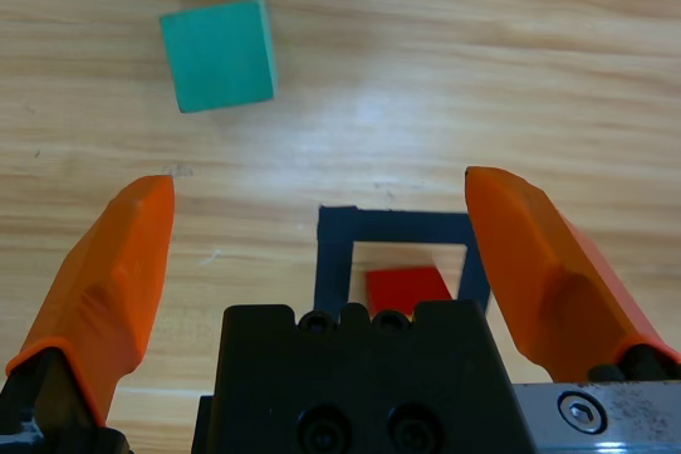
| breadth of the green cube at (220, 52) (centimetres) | 4.2 |
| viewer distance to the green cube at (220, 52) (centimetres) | 19.7 |
